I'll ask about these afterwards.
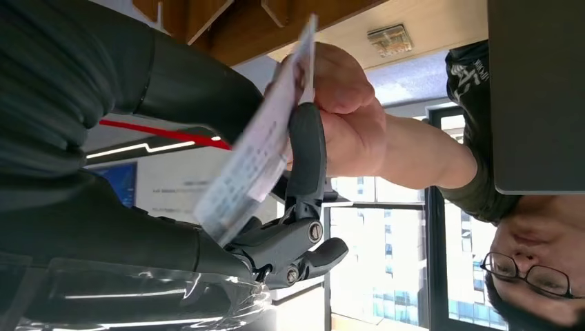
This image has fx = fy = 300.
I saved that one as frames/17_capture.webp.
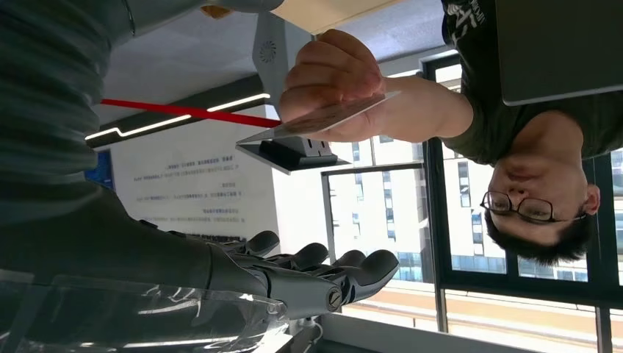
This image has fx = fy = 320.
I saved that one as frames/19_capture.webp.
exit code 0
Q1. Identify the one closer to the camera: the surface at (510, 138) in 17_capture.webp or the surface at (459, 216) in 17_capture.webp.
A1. The surface at (510, 138) in 17_capture.webp.

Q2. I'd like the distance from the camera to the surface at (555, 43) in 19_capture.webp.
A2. 18.2 centimeters.

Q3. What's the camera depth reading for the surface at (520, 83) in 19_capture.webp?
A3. 18.9 centimeters.

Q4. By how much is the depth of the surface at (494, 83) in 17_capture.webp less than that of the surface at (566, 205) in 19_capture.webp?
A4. 43.2 centimeters.

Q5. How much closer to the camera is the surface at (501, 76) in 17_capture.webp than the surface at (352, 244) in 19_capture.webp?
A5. 345.8 centimeters.

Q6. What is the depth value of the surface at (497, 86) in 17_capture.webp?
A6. 17.4 centimeters.

